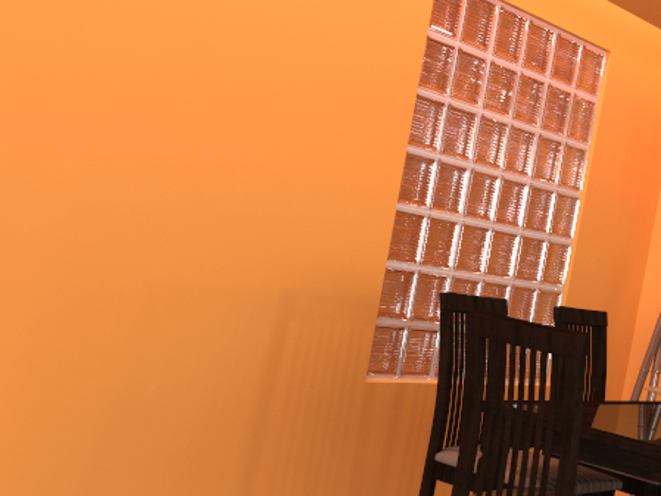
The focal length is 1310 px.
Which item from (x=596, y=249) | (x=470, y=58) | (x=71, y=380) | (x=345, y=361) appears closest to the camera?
(x=71, y=380)

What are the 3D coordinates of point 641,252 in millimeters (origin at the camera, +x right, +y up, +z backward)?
(1237, -16, -5119)

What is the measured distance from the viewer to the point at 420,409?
4.15 metres

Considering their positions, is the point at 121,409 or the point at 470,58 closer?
the point at 121,409

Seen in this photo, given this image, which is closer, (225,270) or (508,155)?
(225,270)

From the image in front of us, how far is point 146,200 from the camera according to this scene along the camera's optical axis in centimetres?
319

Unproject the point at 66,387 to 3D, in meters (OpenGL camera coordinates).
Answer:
(-0.60, -0.32, -3.09)

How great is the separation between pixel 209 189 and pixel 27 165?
21.1 inches

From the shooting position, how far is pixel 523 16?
14.0 ft

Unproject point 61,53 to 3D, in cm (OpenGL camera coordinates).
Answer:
(-58, 42, -295)

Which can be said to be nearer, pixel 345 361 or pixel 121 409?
pixel 121 409

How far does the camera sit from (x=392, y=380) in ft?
13.3

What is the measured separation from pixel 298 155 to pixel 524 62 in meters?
1.12

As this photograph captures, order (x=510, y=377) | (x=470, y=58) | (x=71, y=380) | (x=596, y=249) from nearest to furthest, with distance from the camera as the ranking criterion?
(x=510, y=377) < (x=71, y=380) < (x=470, y=58) < (x=596, y=249)

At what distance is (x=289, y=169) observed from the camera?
354 centimetres

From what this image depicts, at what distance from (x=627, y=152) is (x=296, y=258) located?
1.84 metres

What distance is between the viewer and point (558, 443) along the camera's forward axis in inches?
114

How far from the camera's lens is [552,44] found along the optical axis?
4433 millimetres

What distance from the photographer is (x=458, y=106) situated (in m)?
4.08

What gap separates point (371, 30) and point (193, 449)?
1258 mm

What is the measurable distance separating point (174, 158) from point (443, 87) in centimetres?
110

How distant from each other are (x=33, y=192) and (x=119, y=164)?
24 centimetres

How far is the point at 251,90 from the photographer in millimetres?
3389
